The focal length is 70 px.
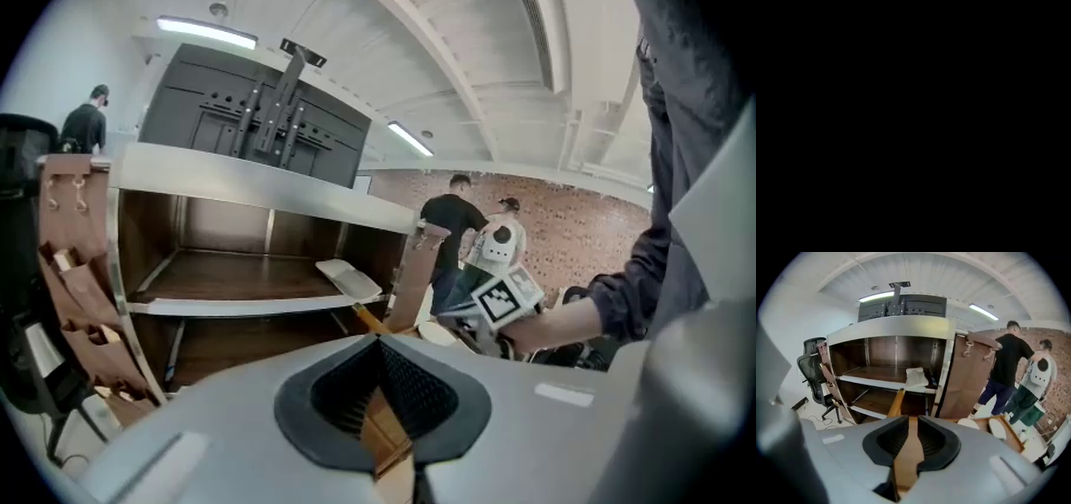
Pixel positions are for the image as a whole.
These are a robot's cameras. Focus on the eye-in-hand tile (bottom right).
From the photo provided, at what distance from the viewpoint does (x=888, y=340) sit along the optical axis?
2.215ft

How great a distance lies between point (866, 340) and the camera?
0.68 metres

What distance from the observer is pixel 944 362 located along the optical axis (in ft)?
0.93

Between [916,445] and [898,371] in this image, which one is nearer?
[916,445]

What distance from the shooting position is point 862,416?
717 millimetres

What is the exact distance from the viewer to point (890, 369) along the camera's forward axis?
0.61m

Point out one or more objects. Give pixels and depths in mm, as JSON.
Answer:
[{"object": "white slipper", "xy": [916, 377], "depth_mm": 376}]

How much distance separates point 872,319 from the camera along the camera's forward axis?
0.765ft

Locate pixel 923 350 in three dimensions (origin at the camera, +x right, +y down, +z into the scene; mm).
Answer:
(88, -267, 682)

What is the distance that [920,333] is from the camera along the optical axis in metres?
0.24

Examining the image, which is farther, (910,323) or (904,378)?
(904,378)

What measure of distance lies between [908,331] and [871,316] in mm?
819

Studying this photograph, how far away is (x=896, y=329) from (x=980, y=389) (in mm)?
518

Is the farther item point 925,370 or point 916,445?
point 925,370

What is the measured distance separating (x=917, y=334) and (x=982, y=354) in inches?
12.19

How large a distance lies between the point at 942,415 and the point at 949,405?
0.310 feet

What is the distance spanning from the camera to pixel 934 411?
38.5 centimetres

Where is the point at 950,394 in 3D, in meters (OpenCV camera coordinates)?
(0.192, 0.088, 0.372)
